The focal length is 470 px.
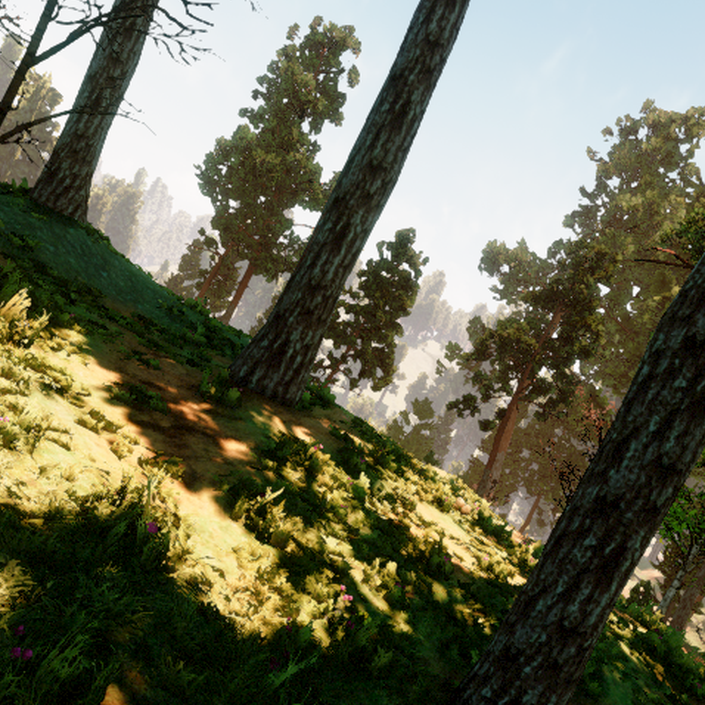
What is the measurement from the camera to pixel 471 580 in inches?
256

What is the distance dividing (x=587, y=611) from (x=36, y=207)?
11.7 m

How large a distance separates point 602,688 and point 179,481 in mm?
5730

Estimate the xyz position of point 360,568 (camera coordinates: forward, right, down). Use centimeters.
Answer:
(536, 10, 250)

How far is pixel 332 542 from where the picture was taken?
5558 millimetres

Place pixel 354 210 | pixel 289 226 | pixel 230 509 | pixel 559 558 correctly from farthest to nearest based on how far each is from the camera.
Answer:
1. pixel 289 226
2. pixel 354 210
3. pixel 230 509
4. pixel 559 558

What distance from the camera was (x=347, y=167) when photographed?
924cm

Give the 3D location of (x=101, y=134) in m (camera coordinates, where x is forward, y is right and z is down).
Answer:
(10.58, -5.49, -4.74)

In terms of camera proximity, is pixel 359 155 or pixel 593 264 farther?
pixel 593 264

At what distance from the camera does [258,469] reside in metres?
6.11

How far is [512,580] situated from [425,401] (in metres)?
53.4

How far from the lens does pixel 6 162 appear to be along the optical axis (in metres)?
81.4

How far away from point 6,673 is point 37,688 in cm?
13

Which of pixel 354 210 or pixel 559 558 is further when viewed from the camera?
pixel 354 210

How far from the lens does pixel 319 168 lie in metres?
46.2

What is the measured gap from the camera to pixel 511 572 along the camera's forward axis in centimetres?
775

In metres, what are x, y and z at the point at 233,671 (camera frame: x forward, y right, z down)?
(2.82, -0.72, 1.95)

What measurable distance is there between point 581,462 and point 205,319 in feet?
190

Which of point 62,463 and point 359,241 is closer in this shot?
point 62,463

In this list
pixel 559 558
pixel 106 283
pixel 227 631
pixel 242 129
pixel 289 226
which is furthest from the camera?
pixel 289 226

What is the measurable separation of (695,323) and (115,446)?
5.29m

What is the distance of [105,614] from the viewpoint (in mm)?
2621

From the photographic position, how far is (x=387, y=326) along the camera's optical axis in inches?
1584
